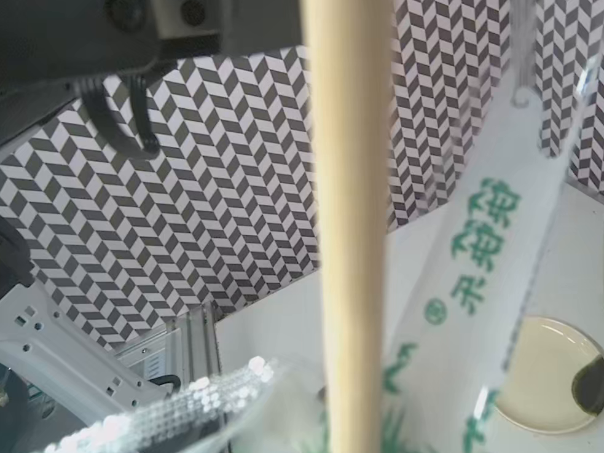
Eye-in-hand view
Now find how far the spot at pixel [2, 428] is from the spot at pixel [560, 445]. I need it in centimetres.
77.8
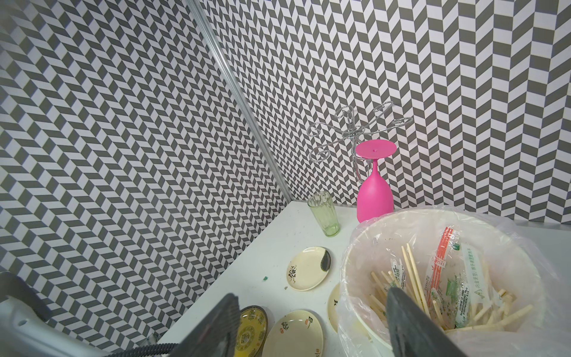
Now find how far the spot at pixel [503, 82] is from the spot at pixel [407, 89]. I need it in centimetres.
16.1
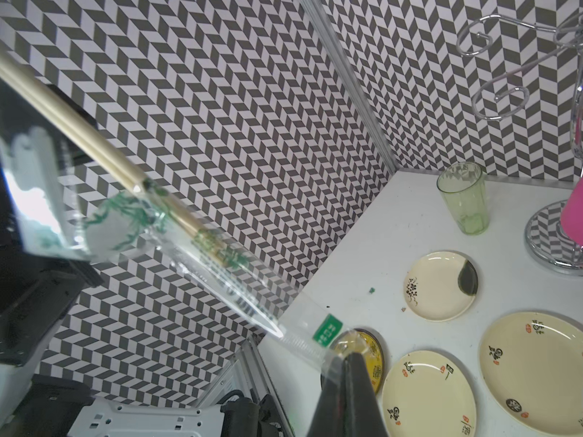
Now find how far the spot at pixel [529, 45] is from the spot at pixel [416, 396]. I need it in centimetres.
62.3
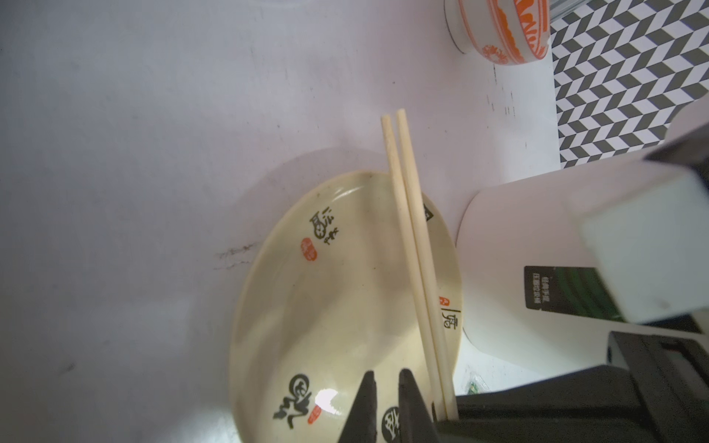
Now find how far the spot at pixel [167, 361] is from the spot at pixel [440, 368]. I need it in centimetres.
10.1
